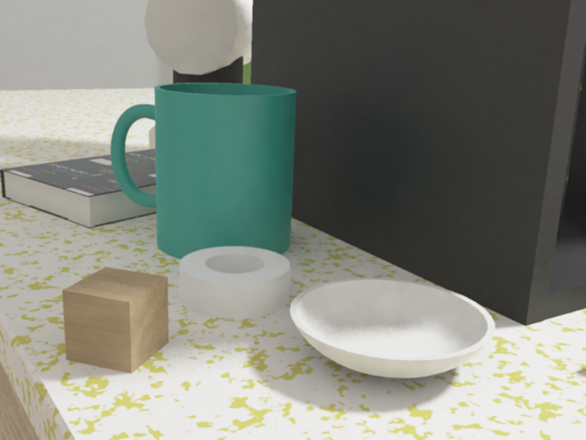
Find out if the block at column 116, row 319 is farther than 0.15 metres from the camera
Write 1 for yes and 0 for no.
1

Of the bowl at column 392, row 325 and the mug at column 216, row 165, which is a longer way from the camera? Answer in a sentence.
Depth comparison of the bowl at column 392, row 325 and the mug at column 216, row 165: the farther is the mug.

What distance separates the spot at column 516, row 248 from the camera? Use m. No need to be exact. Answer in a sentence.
By my estimate, the spot at column 516, row 248 is 0.35 metres from the camera.

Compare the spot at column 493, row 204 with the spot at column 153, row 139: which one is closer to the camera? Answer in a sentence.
Between the spot at column 493, row 204 and the spot at column 153, row 139, the one more in the foreground is the spot at column 493, row 204.

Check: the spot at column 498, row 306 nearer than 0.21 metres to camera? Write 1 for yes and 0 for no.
0

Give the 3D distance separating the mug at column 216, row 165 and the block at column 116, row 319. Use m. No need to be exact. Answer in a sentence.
The segment joining the mug at column 216, row 165 and the block at column 116, row 319 has a length of 0.15 metres.

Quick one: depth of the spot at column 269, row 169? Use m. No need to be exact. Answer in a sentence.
The estimated depth of the spot at column 269, row 169 from the camera is 0.42 metres.

